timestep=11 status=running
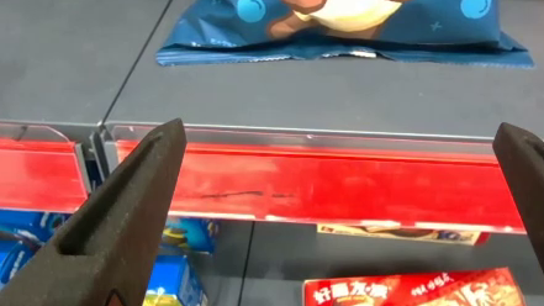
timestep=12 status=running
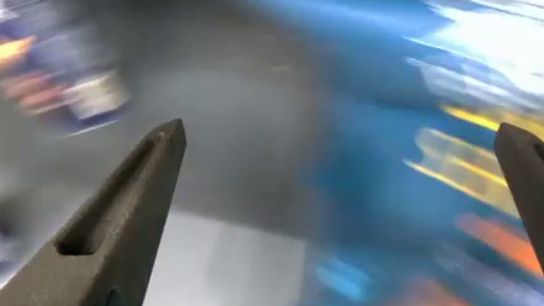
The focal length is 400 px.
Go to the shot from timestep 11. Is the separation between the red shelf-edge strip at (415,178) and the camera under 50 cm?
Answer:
Yep
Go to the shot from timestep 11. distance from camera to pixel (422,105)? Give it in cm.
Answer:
20.3
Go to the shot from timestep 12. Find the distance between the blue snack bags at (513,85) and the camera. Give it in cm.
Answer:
16.6
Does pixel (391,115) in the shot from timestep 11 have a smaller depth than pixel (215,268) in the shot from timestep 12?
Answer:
Yep
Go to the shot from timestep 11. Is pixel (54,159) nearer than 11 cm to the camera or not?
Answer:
Nope
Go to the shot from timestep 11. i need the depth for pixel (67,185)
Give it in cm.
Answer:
22.7
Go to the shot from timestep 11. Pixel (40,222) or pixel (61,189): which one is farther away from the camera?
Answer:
pixel (40,222)
